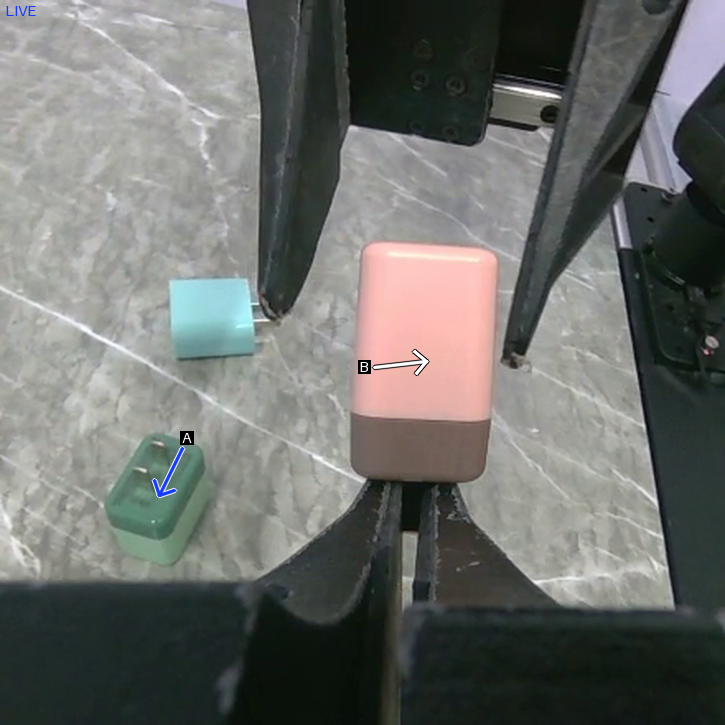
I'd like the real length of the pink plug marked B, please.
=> 4.4 centimeters
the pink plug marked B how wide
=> 2.5 centimeters
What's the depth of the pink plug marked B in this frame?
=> 11.7 centimeters
